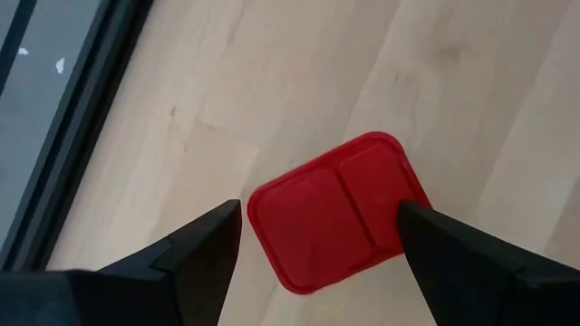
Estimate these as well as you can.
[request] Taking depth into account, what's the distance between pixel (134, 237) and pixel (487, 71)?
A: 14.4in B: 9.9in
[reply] B: 9.9in
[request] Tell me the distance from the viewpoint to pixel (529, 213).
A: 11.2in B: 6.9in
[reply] B: 6.9in
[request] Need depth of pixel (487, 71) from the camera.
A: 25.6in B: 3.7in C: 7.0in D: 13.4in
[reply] C: 7.0in
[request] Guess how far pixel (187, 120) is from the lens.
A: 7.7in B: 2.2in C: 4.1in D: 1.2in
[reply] A: 7.7in
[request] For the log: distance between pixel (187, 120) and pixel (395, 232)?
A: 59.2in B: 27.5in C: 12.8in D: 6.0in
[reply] D: 6.0in
